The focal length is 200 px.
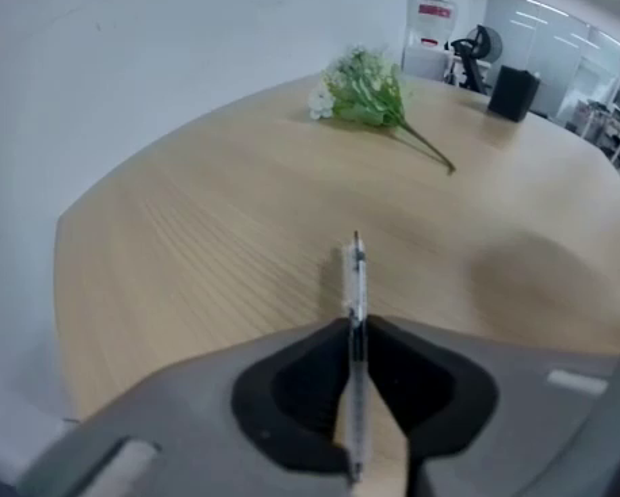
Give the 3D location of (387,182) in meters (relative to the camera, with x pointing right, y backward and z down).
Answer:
(0.083, -0.201, -0.071)

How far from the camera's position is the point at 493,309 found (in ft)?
0.370

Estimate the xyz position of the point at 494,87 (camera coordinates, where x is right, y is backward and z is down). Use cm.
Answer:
(43.1, -26.9, -38.2)

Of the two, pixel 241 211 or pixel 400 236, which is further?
pixel 241 211

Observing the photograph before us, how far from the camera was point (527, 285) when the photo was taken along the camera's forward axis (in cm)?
11.3

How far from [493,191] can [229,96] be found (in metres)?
0.586

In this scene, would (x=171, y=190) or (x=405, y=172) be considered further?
(x=171, y=190)

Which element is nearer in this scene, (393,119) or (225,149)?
(393,119)

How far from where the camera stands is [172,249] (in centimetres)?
18.9

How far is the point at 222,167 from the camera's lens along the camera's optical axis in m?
0.256

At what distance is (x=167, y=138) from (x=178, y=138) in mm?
41

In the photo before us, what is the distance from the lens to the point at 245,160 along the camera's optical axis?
258 mm

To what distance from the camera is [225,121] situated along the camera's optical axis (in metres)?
0.357

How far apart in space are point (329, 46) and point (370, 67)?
0.510 m

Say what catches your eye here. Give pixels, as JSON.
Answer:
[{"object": "marker", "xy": [355, 275]}]

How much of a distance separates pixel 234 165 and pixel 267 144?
0.198ft

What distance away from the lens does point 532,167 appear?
0.606ft

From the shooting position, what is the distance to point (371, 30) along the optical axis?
23.08 inches
